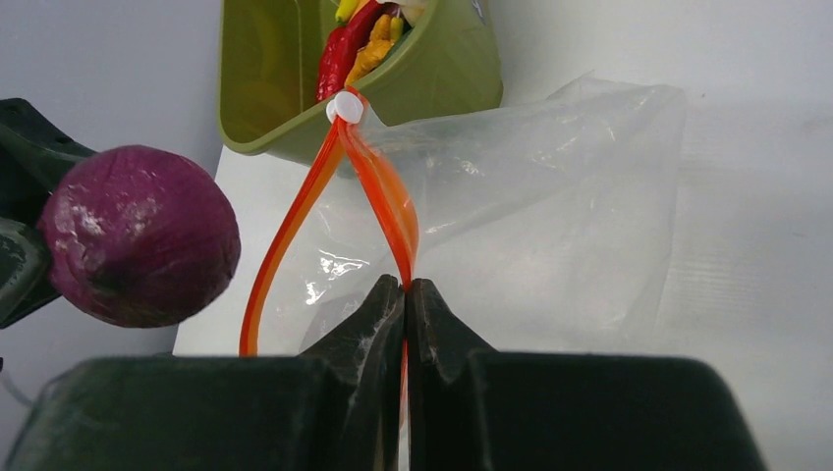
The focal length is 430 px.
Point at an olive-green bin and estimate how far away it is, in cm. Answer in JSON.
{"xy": [438, 78], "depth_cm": 34.5}
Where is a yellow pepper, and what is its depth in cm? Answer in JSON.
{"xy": [371, 54], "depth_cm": 45.0}
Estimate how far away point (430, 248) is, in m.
0.397
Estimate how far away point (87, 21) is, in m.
0.615
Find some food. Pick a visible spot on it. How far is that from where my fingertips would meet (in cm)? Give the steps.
Where the fingertips would meet: at (406, 285), depth ≈ 14.9 cm
Food: at (137, 225), depth ≈ 15.2 cm
Forward = object depth - fingertip depth = 15.2 - 14.9 = 0.3 cm
Right of the fingertips ≈ -9.8 cm
Down from the fingertips ≈ -2.1 cm
Total distance = √(forward² + right² + down²) = √(0.3² + (-9.8)² + (-2.1)²) = 10.0 cm
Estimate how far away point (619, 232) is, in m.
0.334
